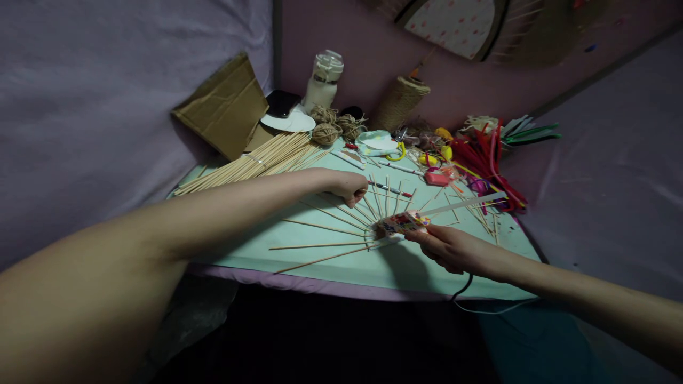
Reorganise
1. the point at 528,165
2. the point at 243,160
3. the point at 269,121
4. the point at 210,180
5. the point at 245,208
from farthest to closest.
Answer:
the point at 528,165 → the point at 269,121 → the point at 243,160 → the point at 210,180 → the point at 245,208

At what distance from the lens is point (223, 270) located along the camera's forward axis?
0.24 m

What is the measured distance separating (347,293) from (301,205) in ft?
0.66

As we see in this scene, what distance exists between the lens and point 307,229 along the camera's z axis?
293 mm

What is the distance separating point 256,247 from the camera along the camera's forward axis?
0.26 metres

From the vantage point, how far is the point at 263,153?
13.39 inches

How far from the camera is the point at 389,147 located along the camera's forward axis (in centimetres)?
48.8

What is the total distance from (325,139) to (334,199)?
0.21m

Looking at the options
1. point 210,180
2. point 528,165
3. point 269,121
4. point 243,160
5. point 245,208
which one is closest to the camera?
point 245,208

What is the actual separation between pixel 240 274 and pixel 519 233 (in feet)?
2.13

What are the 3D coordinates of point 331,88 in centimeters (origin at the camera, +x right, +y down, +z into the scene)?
(-0.5, -35.9, 44.1)

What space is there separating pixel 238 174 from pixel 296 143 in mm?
170

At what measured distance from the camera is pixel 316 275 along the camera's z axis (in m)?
0.26

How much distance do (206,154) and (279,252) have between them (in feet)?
0.86

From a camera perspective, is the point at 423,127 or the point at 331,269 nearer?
the point at 331,269

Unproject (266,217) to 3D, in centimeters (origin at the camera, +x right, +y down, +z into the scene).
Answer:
(-7.6, 3.9, 19.1)

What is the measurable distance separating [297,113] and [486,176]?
59.7 centimetres

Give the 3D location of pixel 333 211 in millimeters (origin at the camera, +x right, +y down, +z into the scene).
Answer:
(0, 51, 328)

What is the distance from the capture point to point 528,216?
0.45 meters

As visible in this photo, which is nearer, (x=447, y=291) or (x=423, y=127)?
(x=447, y=291)

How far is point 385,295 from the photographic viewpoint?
0.891 ft

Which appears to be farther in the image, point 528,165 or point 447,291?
point 528,165

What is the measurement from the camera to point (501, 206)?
1.559 ft
